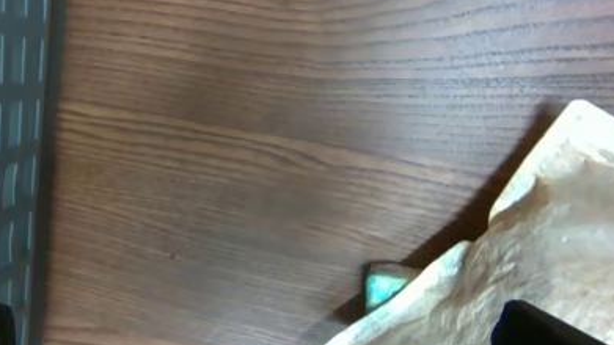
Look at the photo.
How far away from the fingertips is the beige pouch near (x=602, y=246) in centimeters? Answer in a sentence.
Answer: Measured from the fingertips, the beige pouch near (x=602, y=246) is 21.9 cm away.
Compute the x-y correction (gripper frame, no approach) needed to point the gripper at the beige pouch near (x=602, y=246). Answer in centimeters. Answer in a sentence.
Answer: Move the gripper 16.7 cm to the right and 7.5 cm down.
